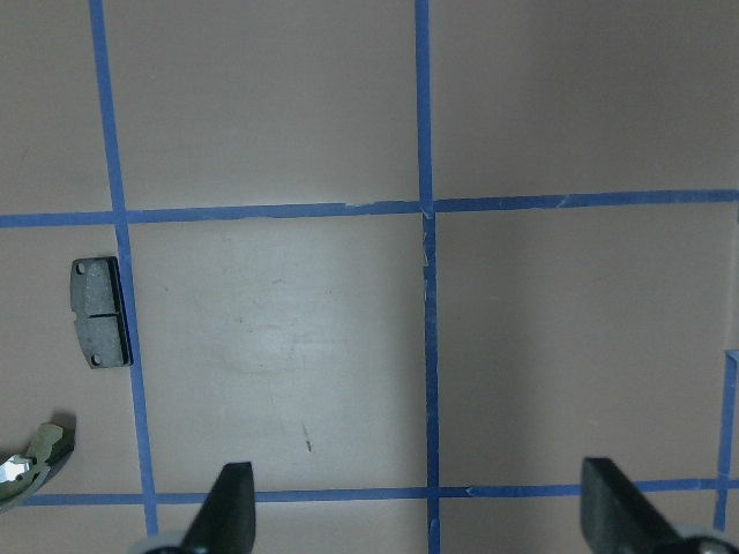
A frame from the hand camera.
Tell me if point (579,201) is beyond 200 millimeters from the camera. Yes
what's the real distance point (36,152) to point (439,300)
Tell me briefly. distance from point (36,152) to point (439,300) is roughly 334 millimeters
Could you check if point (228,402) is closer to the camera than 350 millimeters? No
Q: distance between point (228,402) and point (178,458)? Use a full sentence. The direct distance between point (228,402) and point (178,458) works out to 67 millimeters.
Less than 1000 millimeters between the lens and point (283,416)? Yes
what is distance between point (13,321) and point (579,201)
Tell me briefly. The Euclidean distance from point (13,321) to point (579,201) measures 461 millimeters.
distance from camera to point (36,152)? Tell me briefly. The camera is separated from point (36,152) by 414 millimeters.
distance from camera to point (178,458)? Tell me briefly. The camera depth at point (178,458) is 451 millimeters.
